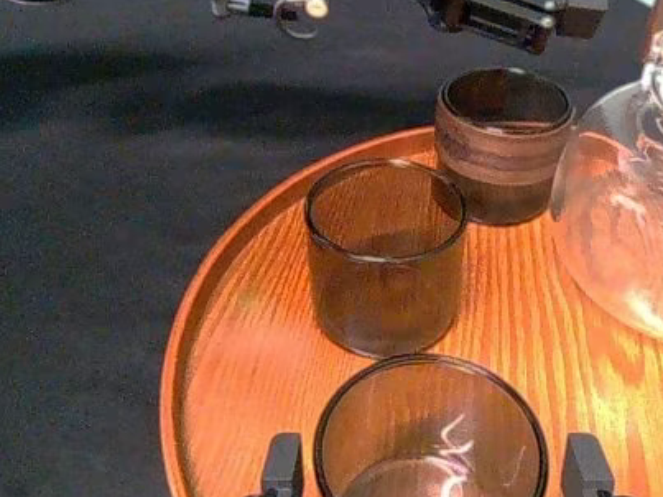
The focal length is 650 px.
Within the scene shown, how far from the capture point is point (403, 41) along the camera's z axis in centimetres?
52.4

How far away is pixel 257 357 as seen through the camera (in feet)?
0.923

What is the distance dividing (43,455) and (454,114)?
0.756 feet

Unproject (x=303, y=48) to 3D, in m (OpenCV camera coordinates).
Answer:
(-0.021, -0.158, 0.519)

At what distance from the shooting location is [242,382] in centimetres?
27.2

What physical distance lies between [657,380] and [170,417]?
0.196 metres

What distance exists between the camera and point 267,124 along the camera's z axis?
0.435 m

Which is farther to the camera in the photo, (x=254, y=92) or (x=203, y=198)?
(x=254, y=92)

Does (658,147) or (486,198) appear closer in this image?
(658,147)

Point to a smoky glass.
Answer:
(431, 458)

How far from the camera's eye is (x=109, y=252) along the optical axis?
345mm

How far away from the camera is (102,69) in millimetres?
504

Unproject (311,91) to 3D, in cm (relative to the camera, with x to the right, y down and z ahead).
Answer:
(-1.3, -11.1, 46.7)

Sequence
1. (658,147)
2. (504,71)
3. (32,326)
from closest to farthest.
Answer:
(658,147)
(32,326)
(504,71)

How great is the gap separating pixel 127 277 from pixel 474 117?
0.661 ft

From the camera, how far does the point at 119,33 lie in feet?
1.813

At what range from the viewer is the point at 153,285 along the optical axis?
32.4 centimetres

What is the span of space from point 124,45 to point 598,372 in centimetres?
44.2
